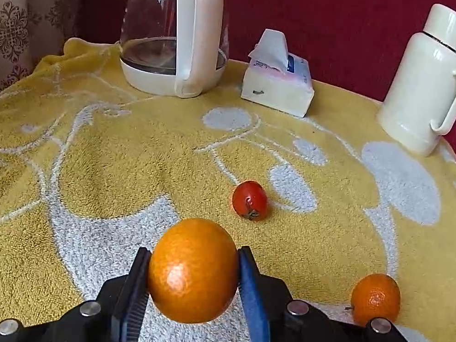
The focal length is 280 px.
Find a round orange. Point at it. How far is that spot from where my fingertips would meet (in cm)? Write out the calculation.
Where the fingertips would meet: at (193, 256), depth ≈ 13.1 cm
Round orange: at (192, 270), depth ≈ 9.9 cm
Ahead = object depth - fingertip depth = 9.9 - 13.1 = -3.2 cm
Right of the fingertips ≈ 0.0 cm
Down from the fingertips ≈ -0.3 cm
Total distance = √(ahead² + right² + down²) = √((-3.2)² + 0.0² + (-0.3)²) = 3.2 cm
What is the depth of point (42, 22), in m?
0.606
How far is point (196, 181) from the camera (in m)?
0.238
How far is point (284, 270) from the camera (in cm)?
18.5
